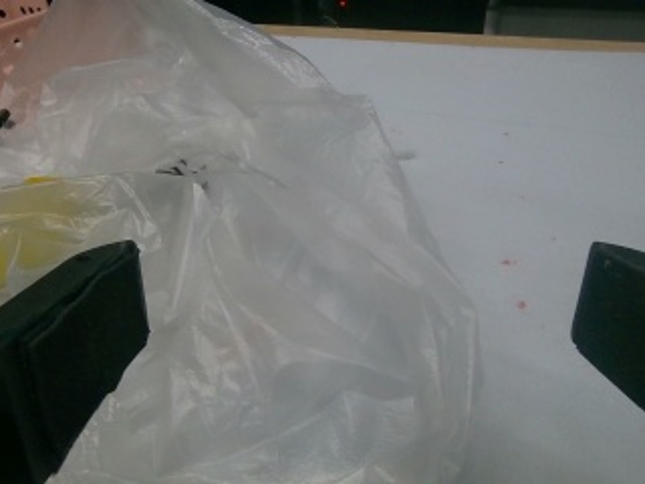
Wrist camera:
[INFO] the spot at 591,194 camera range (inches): 9.2
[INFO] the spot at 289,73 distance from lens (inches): 8.4
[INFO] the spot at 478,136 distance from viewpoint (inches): 11.3
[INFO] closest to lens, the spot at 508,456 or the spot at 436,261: spot at 508,456
